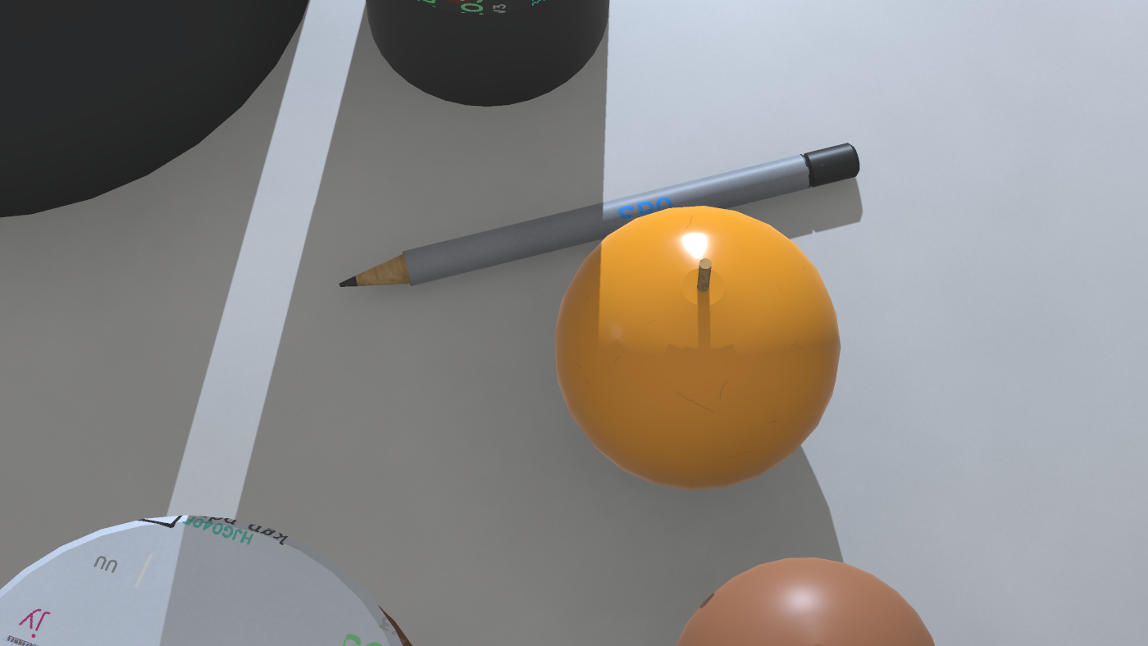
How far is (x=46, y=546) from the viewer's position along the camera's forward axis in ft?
1.814

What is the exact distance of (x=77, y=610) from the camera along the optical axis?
0.399 meters

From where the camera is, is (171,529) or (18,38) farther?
(18,38)

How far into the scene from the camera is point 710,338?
514 mm

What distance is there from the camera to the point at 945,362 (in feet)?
1.883

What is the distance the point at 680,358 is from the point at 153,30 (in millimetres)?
140

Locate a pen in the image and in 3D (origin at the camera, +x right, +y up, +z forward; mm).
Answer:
(610,217), at (8, 25, 582)

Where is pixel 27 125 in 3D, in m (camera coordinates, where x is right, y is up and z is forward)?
(-0.122, 0.044, 0.557)

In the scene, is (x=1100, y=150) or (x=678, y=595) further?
(x=1100, y=150)

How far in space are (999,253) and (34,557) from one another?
23.2cm

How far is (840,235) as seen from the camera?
58.9 centimetres

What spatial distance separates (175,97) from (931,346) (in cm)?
18.4

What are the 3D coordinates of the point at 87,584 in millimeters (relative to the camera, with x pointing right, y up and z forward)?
(-78, -42, 401)

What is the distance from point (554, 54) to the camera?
1.947 feet

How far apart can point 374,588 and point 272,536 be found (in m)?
0.146

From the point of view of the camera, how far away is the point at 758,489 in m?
0.560

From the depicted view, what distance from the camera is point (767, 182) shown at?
58.7 cm

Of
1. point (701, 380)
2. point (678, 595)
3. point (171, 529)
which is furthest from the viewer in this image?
point (678, 595)
